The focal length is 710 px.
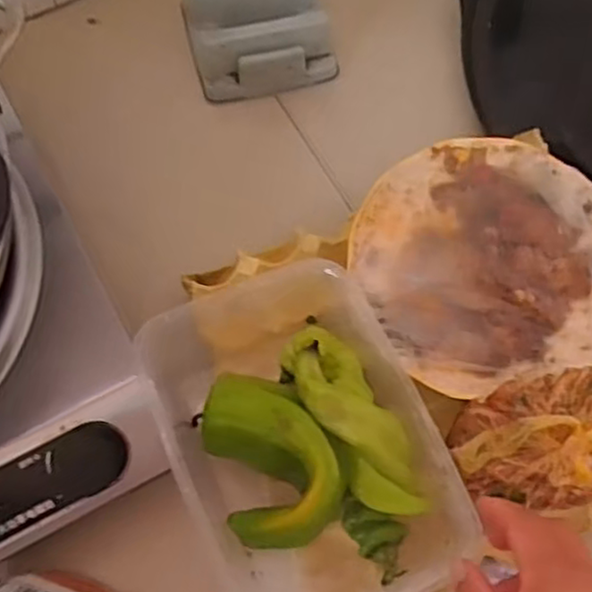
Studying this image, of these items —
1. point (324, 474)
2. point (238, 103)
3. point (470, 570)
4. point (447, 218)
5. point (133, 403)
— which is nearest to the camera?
point (470, 570)

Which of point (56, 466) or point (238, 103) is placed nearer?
point (56, 466)

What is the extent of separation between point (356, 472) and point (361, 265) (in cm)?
14.5

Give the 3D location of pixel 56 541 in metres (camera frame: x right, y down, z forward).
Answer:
(-0.172, 0.179, 0.511)

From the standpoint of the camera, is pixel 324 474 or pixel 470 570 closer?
pixel 470 570

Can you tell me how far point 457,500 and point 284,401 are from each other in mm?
118

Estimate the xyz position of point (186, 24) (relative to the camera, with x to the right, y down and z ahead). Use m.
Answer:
(-0.093, -0.232, 0.644)

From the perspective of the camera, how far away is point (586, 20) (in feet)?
1.889

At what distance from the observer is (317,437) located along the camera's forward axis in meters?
0.412

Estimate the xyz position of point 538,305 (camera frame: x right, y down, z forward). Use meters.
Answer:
(0.164, 0.007, 0.468)

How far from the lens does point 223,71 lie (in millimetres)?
604

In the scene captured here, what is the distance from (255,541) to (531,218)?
0.275 meters

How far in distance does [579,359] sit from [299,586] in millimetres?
238

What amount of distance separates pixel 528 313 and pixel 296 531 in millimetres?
208

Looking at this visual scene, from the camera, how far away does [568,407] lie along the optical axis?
0.417 metres

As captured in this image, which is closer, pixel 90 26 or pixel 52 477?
pixel 52 477

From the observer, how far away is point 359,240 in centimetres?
49.3

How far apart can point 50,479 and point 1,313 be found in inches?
4.27

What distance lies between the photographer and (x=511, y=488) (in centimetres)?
41.4

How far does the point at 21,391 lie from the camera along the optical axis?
1.535 ft

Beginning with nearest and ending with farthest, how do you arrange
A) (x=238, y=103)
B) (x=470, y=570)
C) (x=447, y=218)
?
(x=470, y=570)
(x=447, y=218)
(x=238, y=103)

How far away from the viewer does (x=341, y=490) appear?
0.414m

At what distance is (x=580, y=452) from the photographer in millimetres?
406
